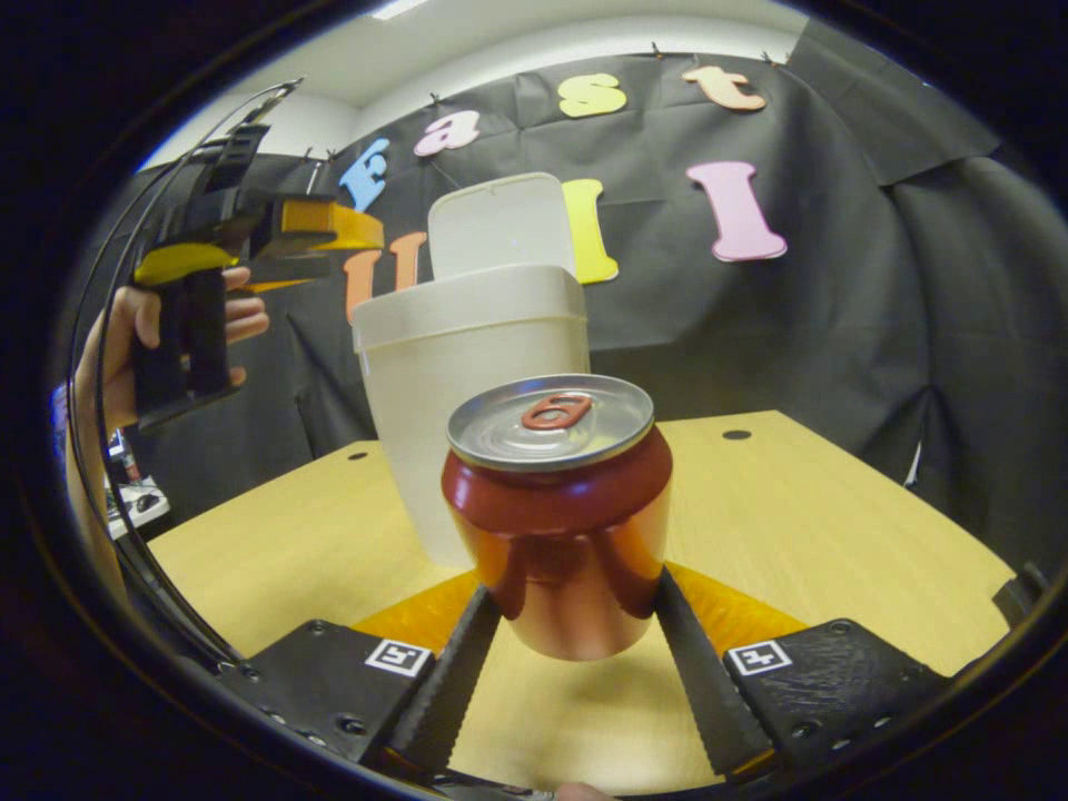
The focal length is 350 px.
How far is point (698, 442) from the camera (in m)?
0.58
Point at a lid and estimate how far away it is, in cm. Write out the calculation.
Position in the image: (551, 424)
Opposite edges: (449, 438), (653, 407)
Apparent span = √((653 − 449)² + (438 − 407)²) = 206 px
Actual span ≈ 5.3 cm
Distance from the camera = focal length × actual span ÷ apparent span = 350 × 5.3 ÷ 206 = 9.0 cm
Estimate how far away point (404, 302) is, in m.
0.23
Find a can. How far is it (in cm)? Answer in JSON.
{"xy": [556, 476], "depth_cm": 7.7}
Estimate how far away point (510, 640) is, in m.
0.21
